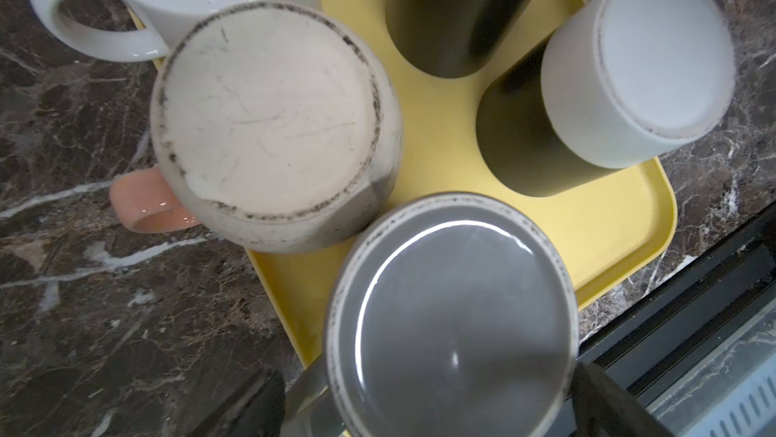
Gripper aimed at the upright grey-lined yellow ceramic mug at x=449, y=305, within 1.5 inches? Answer yes or no.
Yes.
